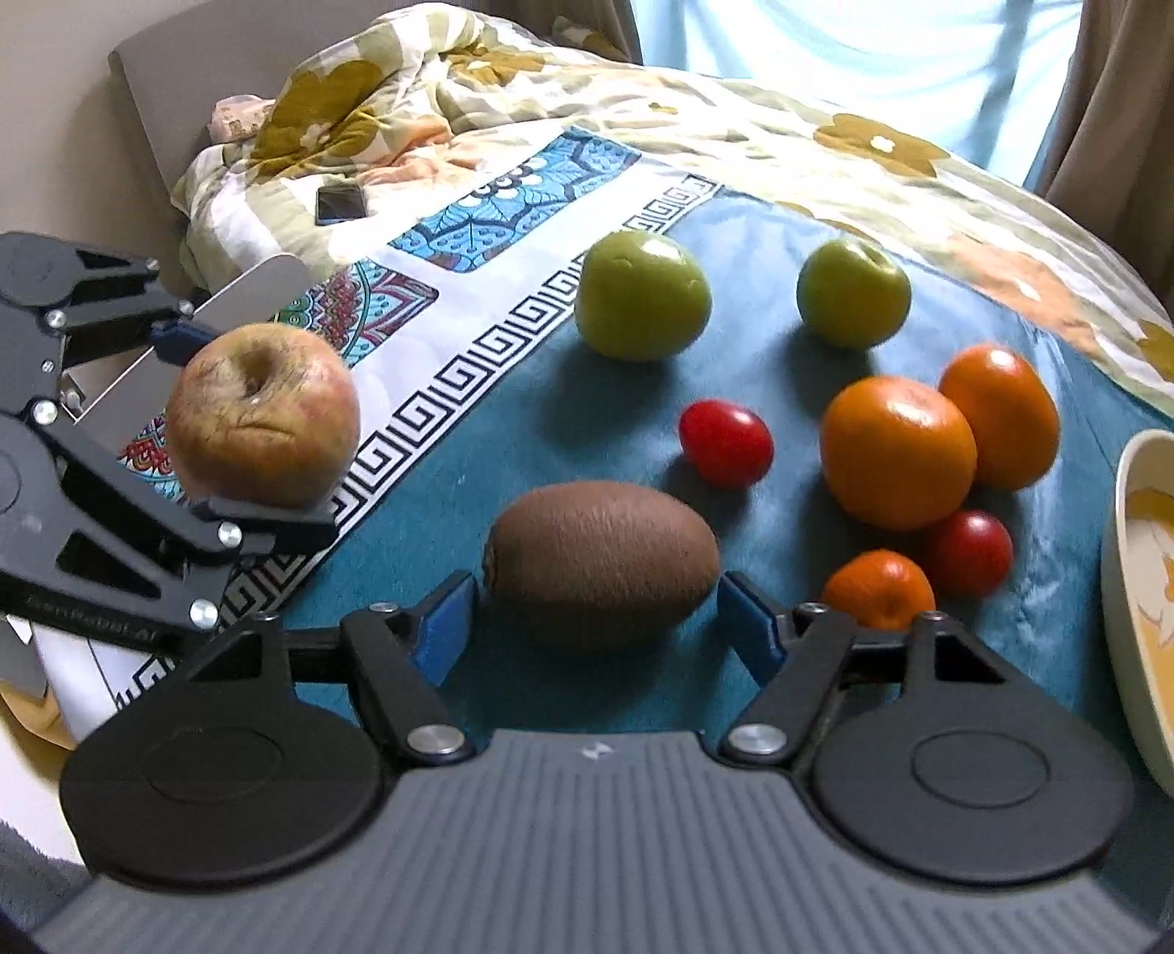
If the phone were shoved to the right across the picture, would it head toward the edge or the middle?

the middle

If a robot used the brown kiwi's position as its estimate of where the phone is, which way would that estimate be off in the image, right or left?

right

First claim: the phone is closer to the camera than the brown kiwi. Second claim: the brown kiwi is closer to the camera than the phone. Which should be accepted, the first claim or the second claim?

the second claim

To focus on the brown kiwi instead of the phone, should a photographer set the lens nearer or farther?

nearer

